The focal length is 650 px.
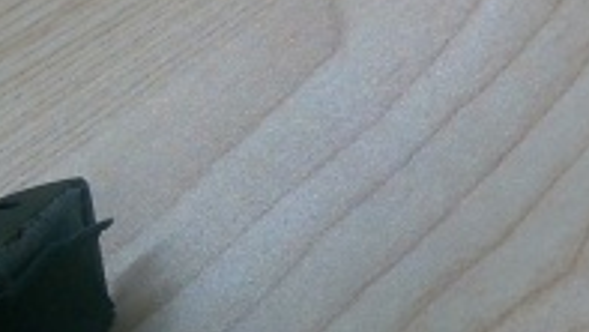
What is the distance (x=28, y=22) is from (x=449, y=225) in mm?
84

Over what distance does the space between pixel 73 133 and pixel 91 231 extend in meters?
0.04

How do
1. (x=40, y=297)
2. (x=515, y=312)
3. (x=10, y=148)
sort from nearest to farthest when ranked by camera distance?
(x=40, y=297) < (x=515, y=312) < (x=10, y=148)

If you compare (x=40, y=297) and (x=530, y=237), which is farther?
(x=530, y=237)

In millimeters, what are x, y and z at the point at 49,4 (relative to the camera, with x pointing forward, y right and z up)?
(127, -44, 29)

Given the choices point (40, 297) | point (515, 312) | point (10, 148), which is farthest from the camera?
point (10, 148)

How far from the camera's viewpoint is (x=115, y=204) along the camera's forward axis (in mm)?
108

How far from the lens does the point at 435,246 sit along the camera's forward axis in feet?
0.33

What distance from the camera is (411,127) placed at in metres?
0.11

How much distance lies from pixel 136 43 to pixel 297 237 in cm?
4.7

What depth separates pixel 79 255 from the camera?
3.18 inches

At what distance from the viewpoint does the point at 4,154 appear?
0.373 ft

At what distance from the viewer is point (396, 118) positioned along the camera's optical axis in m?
0.11

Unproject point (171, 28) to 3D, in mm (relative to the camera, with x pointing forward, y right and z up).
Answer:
(122, -21, 24)

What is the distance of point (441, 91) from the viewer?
111mm

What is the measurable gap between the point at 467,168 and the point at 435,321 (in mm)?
26

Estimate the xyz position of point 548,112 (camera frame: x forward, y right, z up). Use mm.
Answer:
(108, 44, 9)

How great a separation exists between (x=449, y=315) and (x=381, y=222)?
0.02 meters

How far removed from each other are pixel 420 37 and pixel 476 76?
0.01 meters

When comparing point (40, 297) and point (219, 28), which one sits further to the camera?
point (219, 28)

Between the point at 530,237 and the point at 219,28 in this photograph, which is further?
the point at 219,28

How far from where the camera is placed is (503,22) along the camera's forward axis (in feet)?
0.38

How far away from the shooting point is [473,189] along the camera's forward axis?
10.3cm
